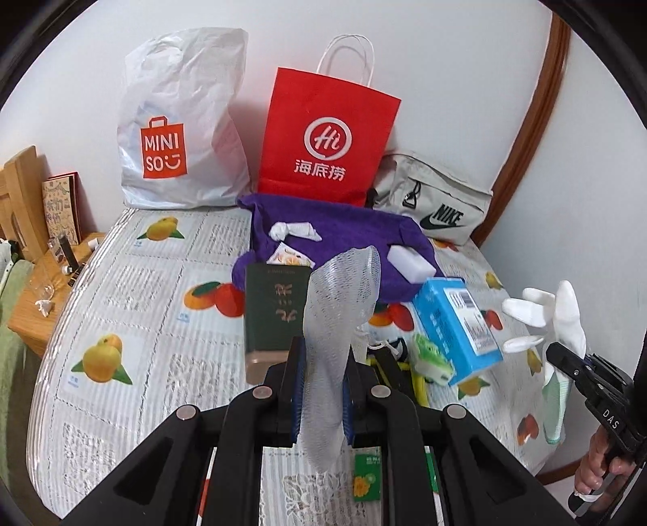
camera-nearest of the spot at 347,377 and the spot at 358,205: spot at 347,377
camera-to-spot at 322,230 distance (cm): 45.0
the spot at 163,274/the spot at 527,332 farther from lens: spot at 527,332
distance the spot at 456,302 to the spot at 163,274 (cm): 41.9
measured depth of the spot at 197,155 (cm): 30.9
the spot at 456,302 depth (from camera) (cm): 32.4
